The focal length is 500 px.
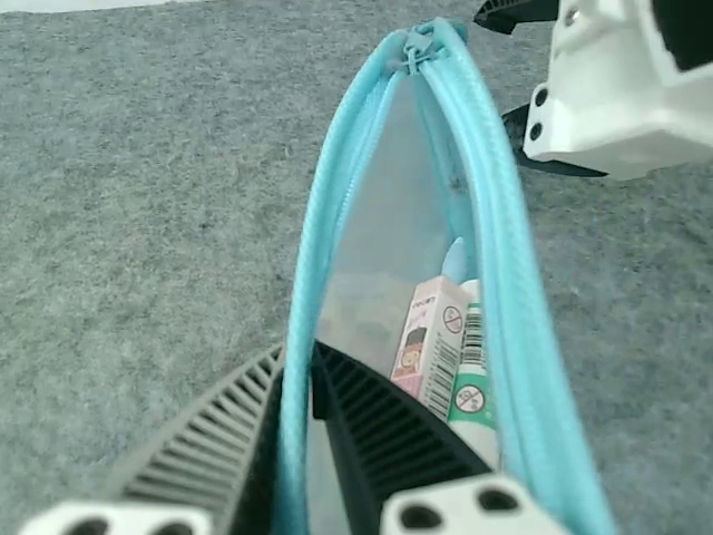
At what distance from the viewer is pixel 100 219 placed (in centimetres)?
32.6

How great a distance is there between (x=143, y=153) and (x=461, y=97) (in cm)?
27.8

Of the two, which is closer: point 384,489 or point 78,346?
point 384,489

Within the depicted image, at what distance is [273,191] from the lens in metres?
0.316

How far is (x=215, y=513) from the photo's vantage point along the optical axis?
0.259 ft

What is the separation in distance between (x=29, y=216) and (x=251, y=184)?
0.491ft

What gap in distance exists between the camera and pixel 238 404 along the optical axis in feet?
0.353

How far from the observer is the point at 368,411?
4.08 inches

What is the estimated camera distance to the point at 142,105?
37.1 cm

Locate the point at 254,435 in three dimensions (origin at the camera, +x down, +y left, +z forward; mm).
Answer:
(31, 19, 98)

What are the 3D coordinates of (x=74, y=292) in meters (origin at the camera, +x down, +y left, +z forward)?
(0.009, 0.165, 0.300)

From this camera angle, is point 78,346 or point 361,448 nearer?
point 361,448

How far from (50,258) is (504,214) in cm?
29.8

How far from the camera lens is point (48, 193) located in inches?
13.49

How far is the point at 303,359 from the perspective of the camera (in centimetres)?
12.0

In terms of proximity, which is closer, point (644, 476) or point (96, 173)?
point (644, 476)

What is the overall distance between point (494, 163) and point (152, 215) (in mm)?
256
